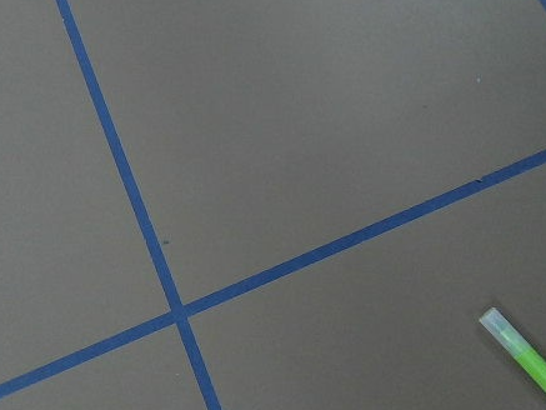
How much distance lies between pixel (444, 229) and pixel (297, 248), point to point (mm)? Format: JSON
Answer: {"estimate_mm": 120}
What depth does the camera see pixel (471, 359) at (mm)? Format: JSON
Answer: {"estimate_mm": 457}
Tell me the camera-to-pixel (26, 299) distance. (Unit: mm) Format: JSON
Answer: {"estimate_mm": 474}
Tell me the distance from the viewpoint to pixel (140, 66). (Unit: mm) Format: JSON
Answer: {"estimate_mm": 522}
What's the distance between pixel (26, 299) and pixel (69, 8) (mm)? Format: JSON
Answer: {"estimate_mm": 274}
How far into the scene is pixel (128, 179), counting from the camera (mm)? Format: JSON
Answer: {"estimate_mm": 497}
